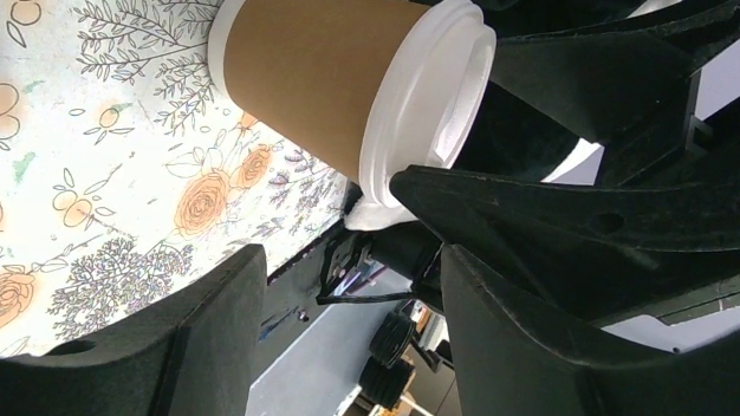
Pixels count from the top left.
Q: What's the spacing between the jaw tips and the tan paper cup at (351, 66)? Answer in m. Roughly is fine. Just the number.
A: 0.07
